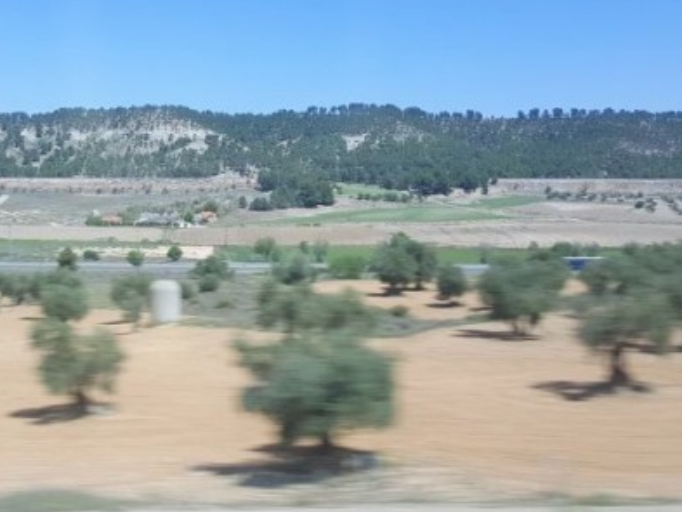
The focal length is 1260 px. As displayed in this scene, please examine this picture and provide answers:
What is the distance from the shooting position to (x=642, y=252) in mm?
57734

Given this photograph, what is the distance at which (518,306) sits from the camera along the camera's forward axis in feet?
162

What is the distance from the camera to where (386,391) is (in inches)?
1009

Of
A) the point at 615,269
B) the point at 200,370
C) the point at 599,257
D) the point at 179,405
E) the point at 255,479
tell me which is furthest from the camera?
the point at 599,257

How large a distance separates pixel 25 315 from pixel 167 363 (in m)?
19.9

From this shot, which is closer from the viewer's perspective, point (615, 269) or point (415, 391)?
point (415, 391)

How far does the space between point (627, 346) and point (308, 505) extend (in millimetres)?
20726

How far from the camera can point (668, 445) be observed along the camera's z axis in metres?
27.3

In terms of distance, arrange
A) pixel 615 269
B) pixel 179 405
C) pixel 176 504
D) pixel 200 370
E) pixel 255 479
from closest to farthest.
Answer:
pixel 176 504
pixel 255 479
pixel 179 405
pixel 200 370
pixel 615 269

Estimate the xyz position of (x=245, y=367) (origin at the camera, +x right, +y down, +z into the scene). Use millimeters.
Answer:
(-2414, 2802, 31699)

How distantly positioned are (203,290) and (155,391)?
97.8 feet

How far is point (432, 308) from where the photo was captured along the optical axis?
61.5m

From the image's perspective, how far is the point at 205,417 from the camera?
32935 millimetres

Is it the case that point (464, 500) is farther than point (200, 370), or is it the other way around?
point (200, 370)

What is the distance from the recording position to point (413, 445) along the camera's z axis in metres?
27.4

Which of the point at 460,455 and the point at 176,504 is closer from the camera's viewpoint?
the point at 176,504

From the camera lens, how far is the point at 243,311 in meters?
61.8

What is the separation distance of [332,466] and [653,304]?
48.4 ft

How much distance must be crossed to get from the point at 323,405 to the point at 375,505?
5742 millimetres

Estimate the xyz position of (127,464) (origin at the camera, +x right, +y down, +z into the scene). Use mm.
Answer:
(-4356, 4253, 25513)

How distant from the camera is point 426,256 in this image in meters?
69.0

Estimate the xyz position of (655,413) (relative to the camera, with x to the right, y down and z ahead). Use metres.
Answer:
(7.82, 3.94, 32.33)

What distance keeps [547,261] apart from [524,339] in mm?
5472
